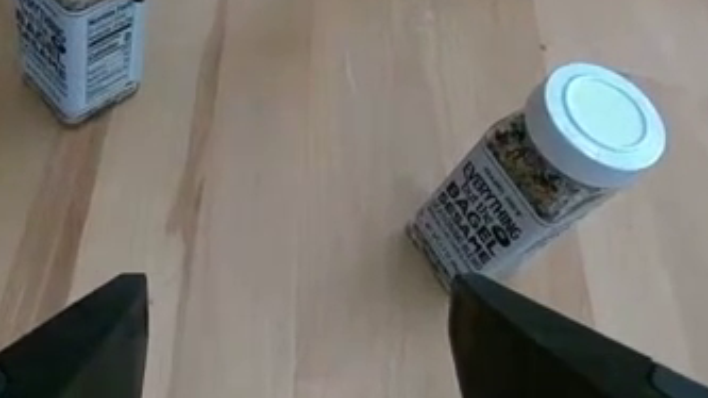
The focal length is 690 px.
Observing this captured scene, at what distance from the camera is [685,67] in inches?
18.24

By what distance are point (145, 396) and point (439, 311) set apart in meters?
0.133

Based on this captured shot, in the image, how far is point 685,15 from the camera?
0.492 m

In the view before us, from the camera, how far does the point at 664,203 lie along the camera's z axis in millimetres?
396

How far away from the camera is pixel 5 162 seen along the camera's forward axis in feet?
0.903

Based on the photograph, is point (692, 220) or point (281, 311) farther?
point (692, 220)

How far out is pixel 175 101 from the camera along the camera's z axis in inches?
12.67

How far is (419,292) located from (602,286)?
9.6 cm

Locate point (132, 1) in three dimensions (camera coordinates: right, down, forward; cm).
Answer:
(-8.5, -7.6, 25.3)

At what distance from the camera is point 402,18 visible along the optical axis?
404mm

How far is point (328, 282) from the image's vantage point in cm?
30.3

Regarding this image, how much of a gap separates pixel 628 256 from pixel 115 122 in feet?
0.849

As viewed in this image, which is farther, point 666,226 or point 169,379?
point 666,226

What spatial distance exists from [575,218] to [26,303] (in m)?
0.211

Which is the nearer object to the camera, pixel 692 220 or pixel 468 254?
pixel 468 254

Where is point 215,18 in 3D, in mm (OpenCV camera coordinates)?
(-74, -96, 356)

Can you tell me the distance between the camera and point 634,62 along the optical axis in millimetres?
450

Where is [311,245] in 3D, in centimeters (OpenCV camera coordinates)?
(-2.0, 2.1, 30.9)

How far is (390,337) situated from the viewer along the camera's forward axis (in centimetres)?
30.0

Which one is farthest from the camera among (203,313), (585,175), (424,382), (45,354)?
(424,382)

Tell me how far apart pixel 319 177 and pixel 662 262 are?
0.178 m

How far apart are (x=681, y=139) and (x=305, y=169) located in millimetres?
230

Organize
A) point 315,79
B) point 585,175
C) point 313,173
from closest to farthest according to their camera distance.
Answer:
point 585,175 → point 313,173 → point 315,79
